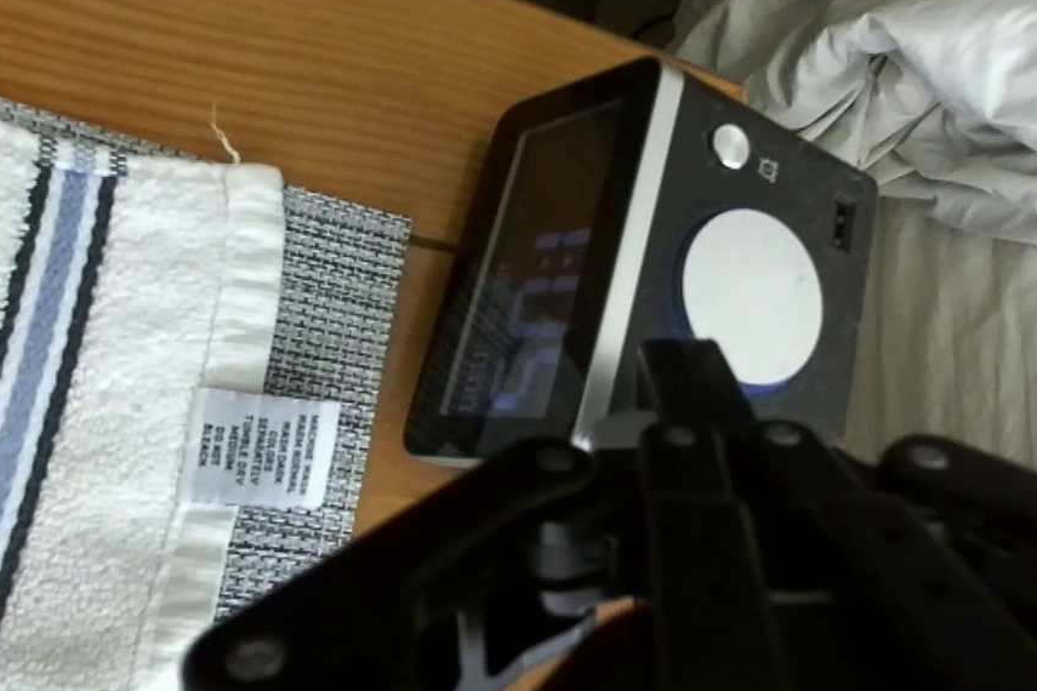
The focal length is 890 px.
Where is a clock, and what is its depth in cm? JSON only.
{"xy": [670, 223], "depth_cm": 19.2}
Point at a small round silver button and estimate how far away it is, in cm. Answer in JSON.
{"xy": [729, 138], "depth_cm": 20.2}
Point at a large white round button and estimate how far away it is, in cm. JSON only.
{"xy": [751, 287], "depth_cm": 19.6}
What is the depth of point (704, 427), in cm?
13.4
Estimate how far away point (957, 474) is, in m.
0.116
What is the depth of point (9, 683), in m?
0.176
